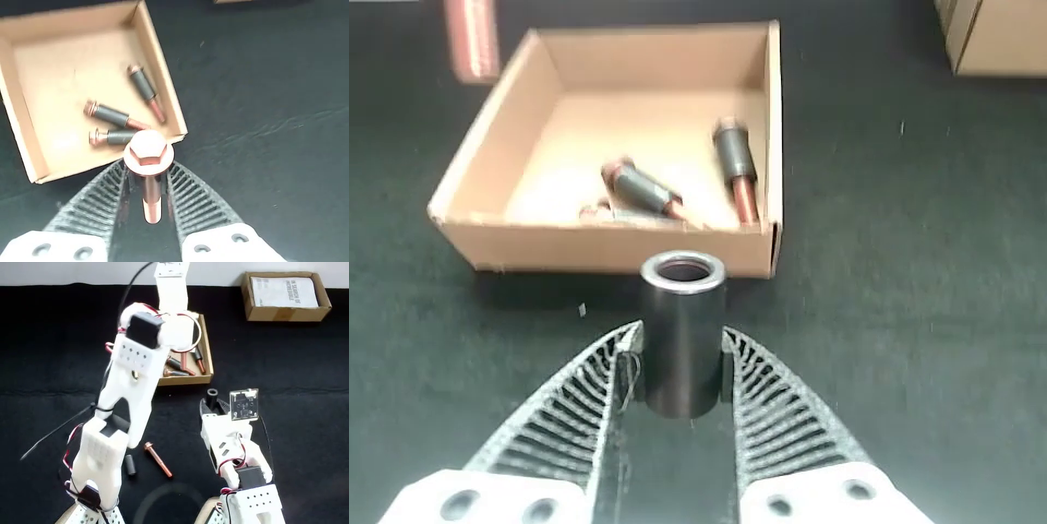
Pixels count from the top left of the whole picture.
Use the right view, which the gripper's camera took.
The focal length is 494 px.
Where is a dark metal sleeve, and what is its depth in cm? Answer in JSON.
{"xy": [680, 326], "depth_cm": 11.0}
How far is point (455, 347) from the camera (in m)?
0.252
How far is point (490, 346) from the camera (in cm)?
25.0
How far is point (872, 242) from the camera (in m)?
0.259
